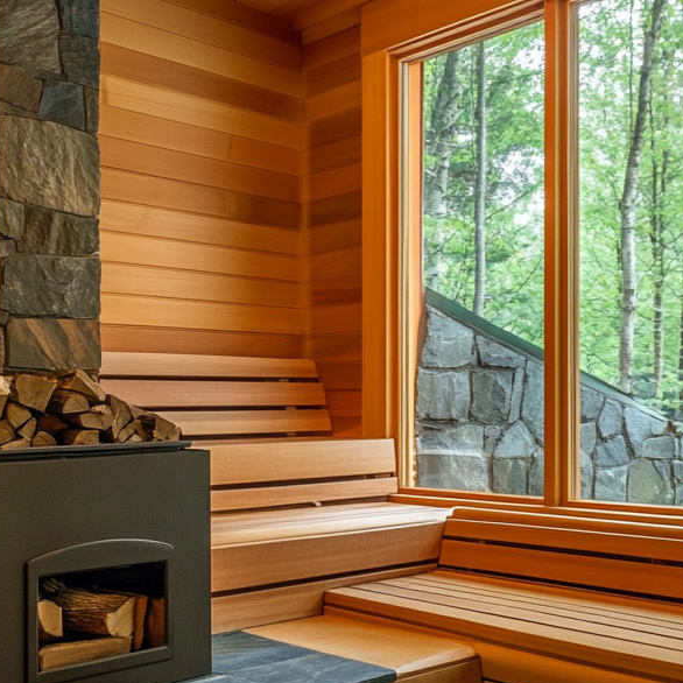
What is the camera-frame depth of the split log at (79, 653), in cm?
217.2
